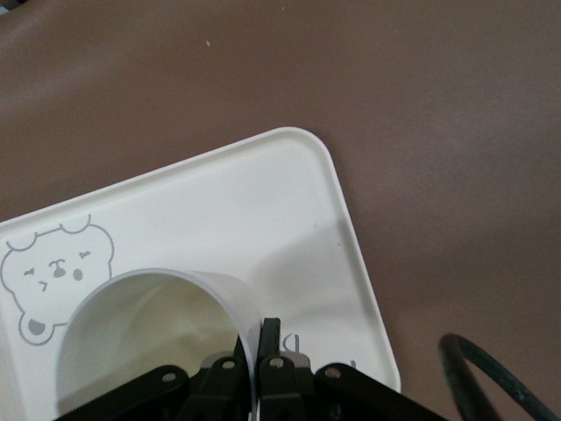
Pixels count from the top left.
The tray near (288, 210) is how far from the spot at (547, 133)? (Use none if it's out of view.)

The vector from the spot at (547, 133) to the tray near (288, 210) has a length of 192 millimeters.

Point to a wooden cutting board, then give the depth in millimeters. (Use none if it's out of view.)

none

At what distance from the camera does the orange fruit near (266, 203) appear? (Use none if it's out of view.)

none

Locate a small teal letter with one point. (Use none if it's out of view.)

none

